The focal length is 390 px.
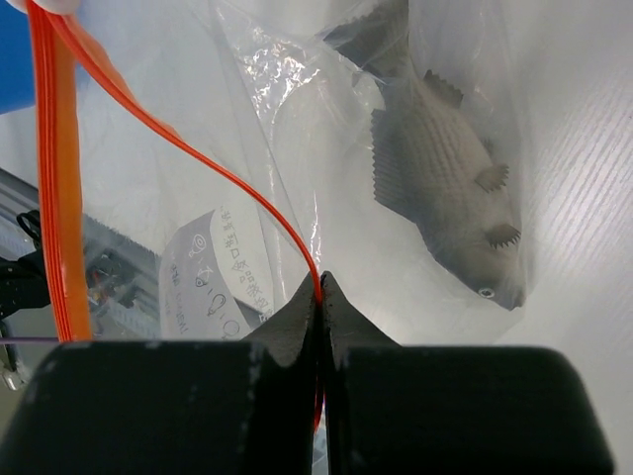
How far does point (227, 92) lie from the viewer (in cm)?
33.6

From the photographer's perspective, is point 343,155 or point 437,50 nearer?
point 437,50

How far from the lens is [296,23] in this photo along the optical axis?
0.281 m

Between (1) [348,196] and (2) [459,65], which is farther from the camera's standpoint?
(1) [348,196]

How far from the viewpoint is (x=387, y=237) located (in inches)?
12.80

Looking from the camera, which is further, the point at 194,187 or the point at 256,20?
the point at 194,187

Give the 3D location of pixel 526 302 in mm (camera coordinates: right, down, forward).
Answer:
(160, 53, 293)

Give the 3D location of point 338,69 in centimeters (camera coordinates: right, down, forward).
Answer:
(1.3, -12.2, 28.1)

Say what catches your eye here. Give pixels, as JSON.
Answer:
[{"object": "printed label", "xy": [223, 273]}, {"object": "grey toy fish", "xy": [445, 178]}]

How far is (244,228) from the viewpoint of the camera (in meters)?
0.395

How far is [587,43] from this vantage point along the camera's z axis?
8.57 inches

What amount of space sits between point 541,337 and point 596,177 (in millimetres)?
133

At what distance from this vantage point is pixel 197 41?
332mm

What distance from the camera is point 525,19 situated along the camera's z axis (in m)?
0.228

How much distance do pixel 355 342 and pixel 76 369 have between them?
6.0cm

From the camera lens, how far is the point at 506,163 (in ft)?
0.850

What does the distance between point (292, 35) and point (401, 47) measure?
0.281ft

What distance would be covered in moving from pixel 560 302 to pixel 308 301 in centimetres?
25.2
